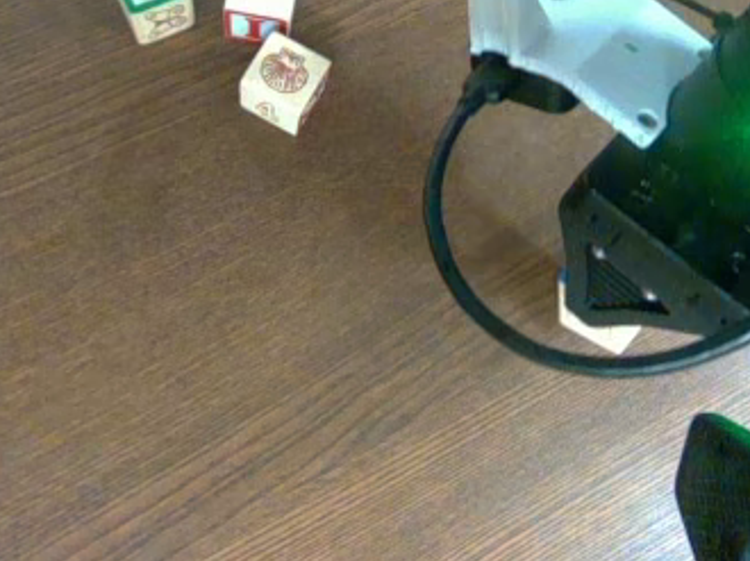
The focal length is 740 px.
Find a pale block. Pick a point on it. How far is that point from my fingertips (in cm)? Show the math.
Where the fingertips would meet: pixel (315, 460), depth ≈ 9.5 cm
Pale block: pixel (282, 85), depth ≈ 32.2 cm
Forward = object depth - fingertip depth = 32.2 - 9.5 = 22.7 cm
Right of the fingertips ≈ -1.6 cm
Down from the fingertips ≈ -8.3 cm
Distance = √(forward² + right² + down²) = √(22.7² + (-1.6)² + (-8.3)²) = 24.2 cm
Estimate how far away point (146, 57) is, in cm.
35.2
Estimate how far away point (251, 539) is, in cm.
30.4
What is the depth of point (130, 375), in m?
0.316
